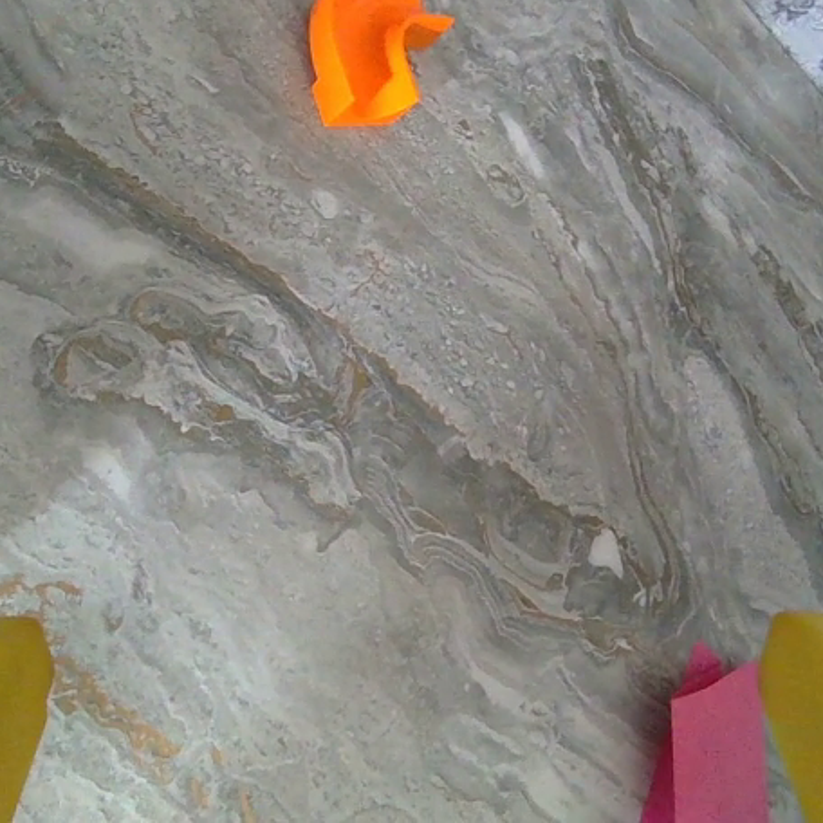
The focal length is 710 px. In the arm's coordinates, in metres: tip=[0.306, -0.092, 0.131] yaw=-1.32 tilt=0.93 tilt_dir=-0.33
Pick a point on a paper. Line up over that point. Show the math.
Paper: at (710, 778)
Spot straight below the gripper: (136, 628)
Error right in the image ≈ 0.224 m
Error up in the image ≈ -0.061 m
Image right, in the arm's axes = (cos(yaw), sin(yaw)) = (cos(-1.32), sin(-1.32)) = (0.248, -0.969)
Image up, in the arm's axes = (-sin(yaw), cos(yaw)) = (0.969, 0.248)
Move = error right × image right + error up × image up = 0.224 × (0.248, -0.969) + (-0.061) × (0.969, 0.248) = (-0.004, -0.232) m
New position = tip + move = (0.306, -0.092) + (-0.004, -0.232) = (0.302, -0.324) m
Length of the move = √((-0.004)² + (-0.232)²) = 0.232 m
Lined up before the move (within 0.02 m)? 0.232 ≥ 0.02, so no
